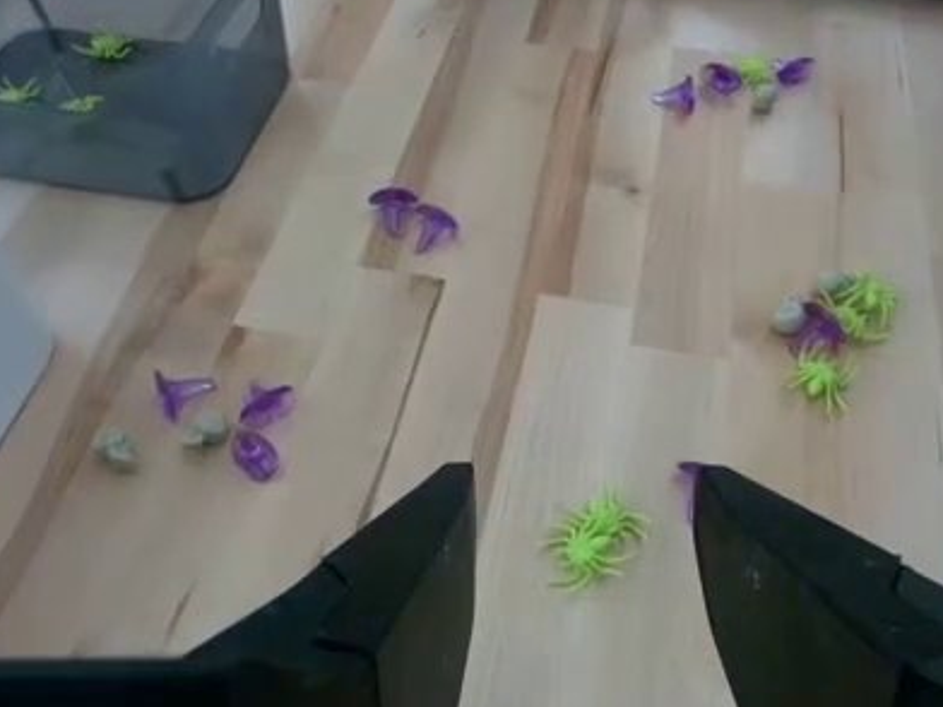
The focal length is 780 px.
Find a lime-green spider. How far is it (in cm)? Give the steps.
Location: (588, 539)
Endpoints: (558, 585), (624, 506)
Apparent size = √((624 − 558)² + (585 − 506)²) = 103 px
Physical size ≈ 3.8 cm
Distance from the camera = focal length × physical size / apparent size = 780 × 3.8 / 103 = 28.8 cm
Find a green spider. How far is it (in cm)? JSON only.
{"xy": [823, 376], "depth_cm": 32.6}
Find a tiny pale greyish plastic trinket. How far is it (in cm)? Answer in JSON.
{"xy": [111, 441], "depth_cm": 30.6}
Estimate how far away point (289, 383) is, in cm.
32.8
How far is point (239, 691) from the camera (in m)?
0.035
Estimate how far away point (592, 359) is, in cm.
33.5
